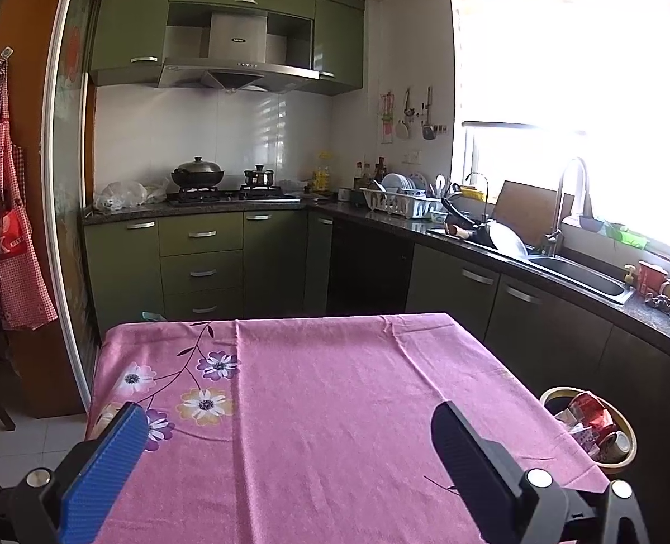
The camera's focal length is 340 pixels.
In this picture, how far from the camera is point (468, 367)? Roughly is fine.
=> 53 centimeters
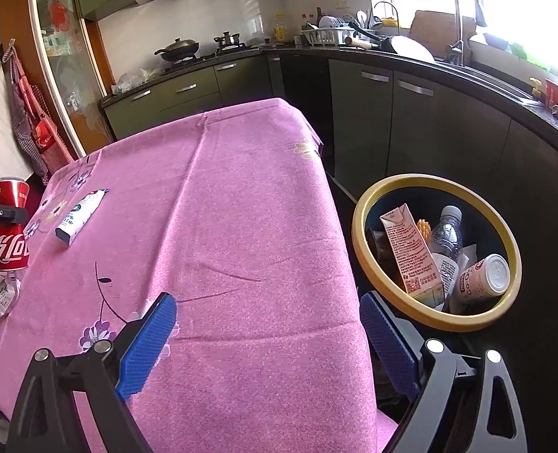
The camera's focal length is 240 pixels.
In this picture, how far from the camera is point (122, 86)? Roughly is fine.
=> 139 centimeters
